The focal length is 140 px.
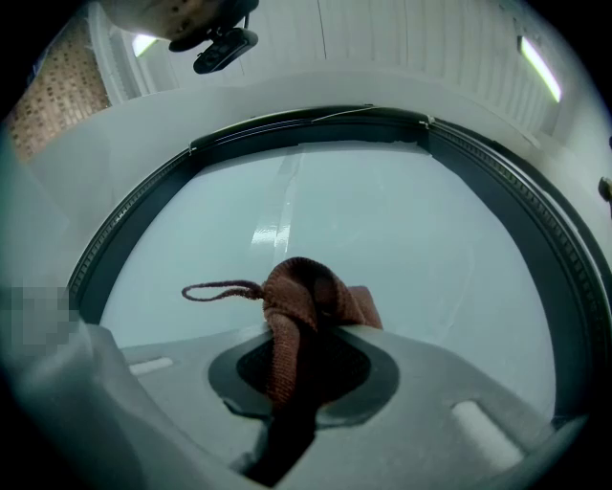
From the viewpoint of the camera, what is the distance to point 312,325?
0.081 meters

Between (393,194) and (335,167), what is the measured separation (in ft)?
0.464

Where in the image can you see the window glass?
[410, 239]

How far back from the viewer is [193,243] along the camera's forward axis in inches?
7.59

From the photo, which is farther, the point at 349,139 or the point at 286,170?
the point at 349,139

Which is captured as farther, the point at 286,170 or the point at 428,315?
the point at 286,170

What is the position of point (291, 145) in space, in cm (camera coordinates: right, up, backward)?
(-5.3, 33.1, -43.4)

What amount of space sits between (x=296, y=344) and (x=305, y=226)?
13.4 centimetres

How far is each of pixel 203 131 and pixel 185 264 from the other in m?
0.772

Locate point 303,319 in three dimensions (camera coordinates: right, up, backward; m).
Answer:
(-0.002, -0.044, -0.079)

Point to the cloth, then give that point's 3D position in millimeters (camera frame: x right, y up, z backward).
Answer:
(304, 299), at (-1, -34, -85)

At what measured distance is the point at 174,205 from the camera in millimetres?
311

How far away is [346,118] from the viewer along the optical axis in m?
0.338

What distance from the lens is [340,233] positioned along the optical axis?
0.168m

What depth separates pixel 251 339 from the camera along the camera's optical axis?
0.064 m

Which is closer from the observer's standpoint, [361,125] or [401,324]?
[401,324]

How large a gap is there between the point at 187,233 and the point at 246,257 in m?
0.153

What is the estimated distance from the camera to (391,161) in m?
0.294

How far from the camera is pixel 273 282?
0.289ft
